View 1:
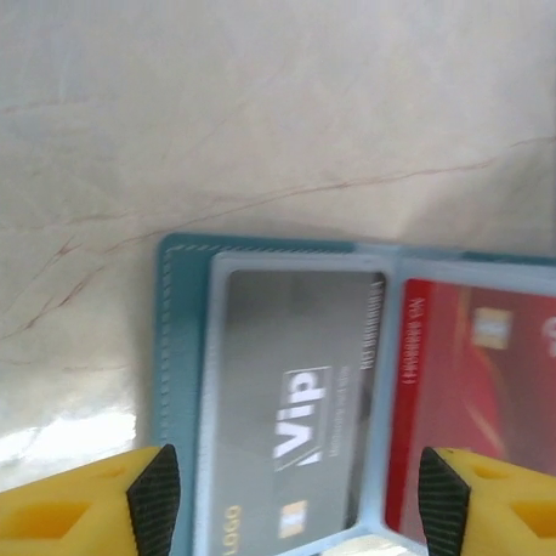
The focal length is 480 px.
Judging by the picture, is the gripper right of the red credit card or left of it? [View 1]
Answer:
left
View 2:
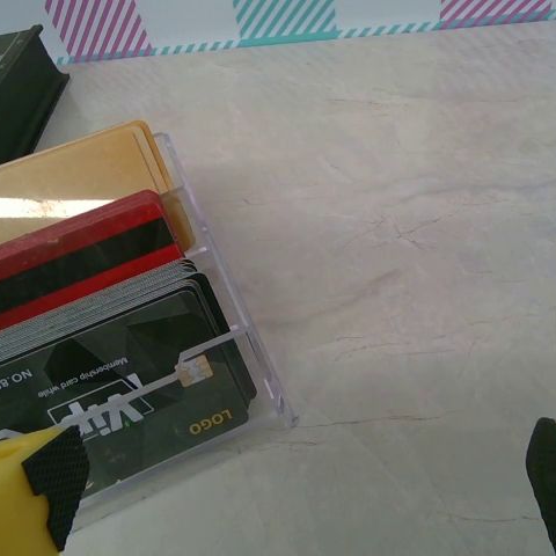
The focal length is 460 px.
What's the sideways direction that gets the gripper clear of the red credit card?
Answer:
right
